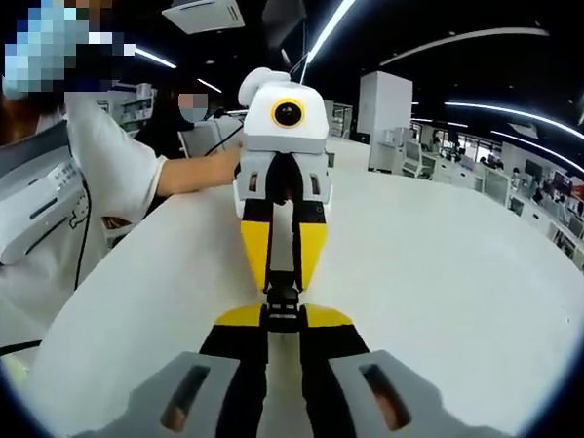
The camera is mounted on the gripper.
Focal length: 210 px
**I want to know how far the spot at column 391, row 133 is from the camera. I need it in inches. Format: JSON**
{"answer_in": 154}

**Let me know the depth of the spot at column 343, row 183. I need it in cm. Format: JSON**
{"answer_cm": 50}

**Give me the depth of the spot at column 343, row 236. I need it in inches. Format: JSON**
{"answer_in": 10}

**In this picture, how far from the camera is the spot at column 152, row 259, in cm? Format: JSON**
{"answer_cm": 18}

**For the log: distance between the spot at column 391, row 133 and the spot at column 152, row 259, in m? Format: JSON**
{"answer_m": 4.84}

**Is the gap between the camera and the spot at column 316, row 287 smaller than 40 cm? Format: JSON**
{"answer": true}

